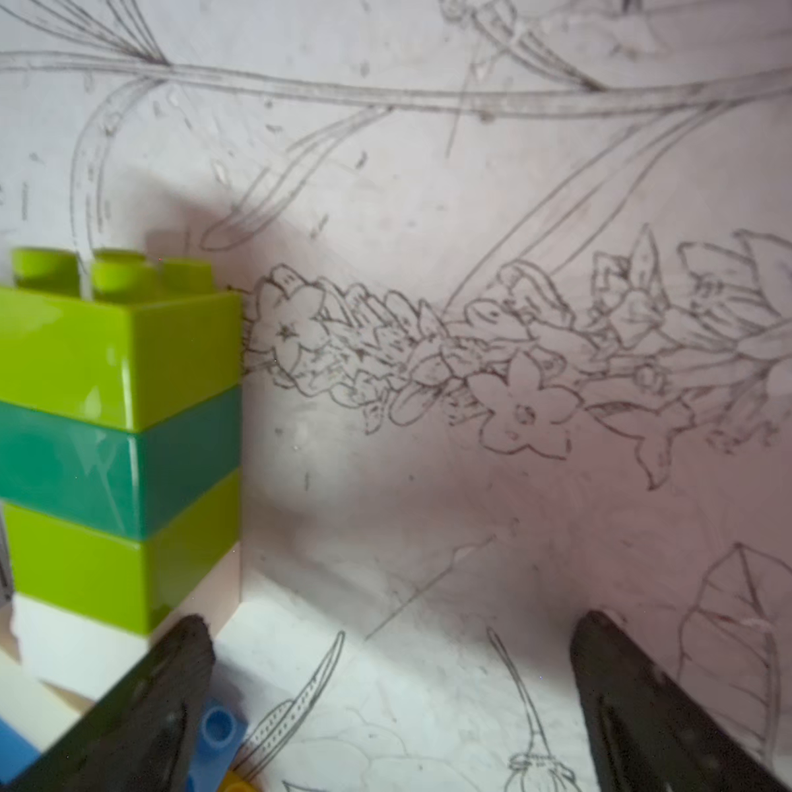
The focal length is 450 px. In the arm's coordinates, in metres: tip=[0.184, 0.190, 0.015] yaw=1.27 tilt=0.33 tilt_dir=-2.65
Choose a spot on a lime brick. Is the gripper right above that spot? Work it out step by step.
Lime brick: pixel (121, 581)
Where the gripper would land: (404, 604)
Error right in the image ≈ -0.046 m
Error up in the image ≈ 0.020 m
Image right, in the arm's axes = (cos(yaw), sin(yaw)) = (cos(1.27), sin(1.27)) = (0.296, 0.955)
Image up, in the arm's axes = (-sin(yaw), cos(yaw)) = (-0.955, 0.296)
Move = error right · image right + error up · image up = -0.046 · (0.296, 0.955) + 0.020 · (-0.955, 0.296) = (-0.033, -0.038) m
Target = tip + move = (0.184, 0.190) + (-0.033, -0.038) = (0.151, 0.152) m
Distance to move = √((-0.033)² + (-0.038)²) = 0.050 m
Lined up (within 0.02 m)? 0.050 ≥ 0.02, so no
